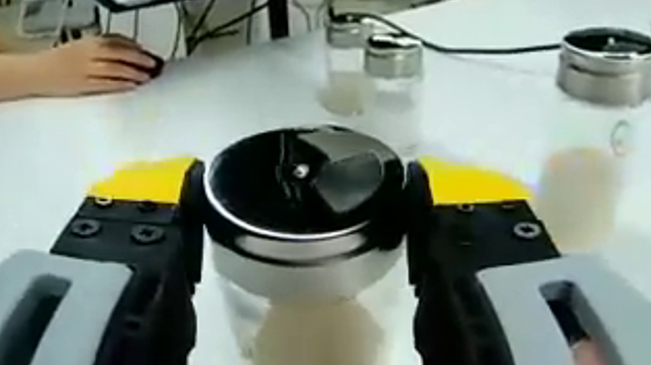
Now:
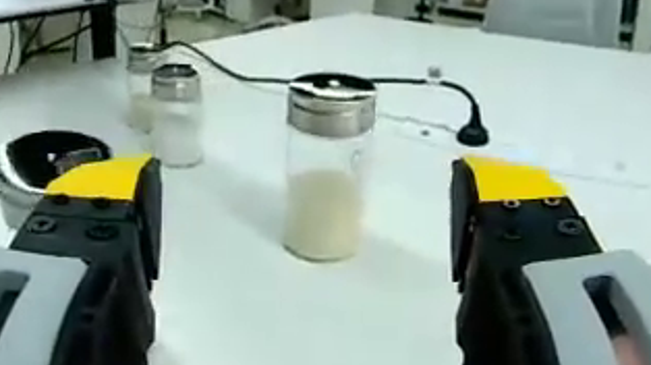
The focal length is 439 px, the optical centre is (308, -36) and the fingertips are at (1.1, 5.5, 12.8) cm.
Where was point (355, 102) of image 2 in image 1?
[639, 61]
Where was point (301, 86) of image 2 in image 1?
[572, 43]
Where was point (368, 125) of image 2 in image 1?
[649, 89]
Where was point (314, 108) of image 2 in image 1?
[595, 69]
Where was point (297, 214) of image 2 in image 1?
[549, 198]
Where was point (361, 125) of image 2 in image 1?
[643, 89]
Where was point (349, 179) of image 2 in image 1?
[608, 155]
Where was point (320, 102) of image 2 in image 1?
[601, 62]
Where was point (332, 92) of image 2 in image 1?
[610, 51]
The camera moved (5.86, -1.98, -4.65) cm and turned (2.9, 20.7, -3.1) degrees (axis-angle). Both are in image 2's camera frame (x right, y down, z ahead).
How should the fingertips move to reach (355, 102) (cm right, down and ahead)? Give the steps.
In image 1: (639, 61)
Lens distortion: too large to triangulate
Estimated depth ~ 24.1 cm
Right of the camera ~ 2.7 cm
Down from the camera ~ 7.9 cm
Offset = (right, down, depth) - fingertips = (2.7, 7.9, 24.1) - (1.1, 5.5, 12.8) = (1.6, 2.4, 11.3) cm
Between the fingers? no
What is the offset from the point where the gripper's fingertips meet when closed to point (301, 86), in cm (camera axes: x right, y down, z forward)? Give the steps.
In image 1: (572, 43)
Lens distortion: too large to triangulate
Estimated depth ~ 25.9 cm
Right of the camera = (x - centre x) * depth / focal length = (301 - 308) * 25.9 / 439 = -0.4 cm
Down from the camera = (y - centre y) * depth / focal length = (86 - (-36)) * 25.9 / 439 = 7.2 cm
Offset = (right, down, depth) - fingertips = (-0.4, 7.2, 25.9) - (1.1, 5.5, 12.8) = (-1.5, 1.7, 13.1) cm
Between the fingers? no
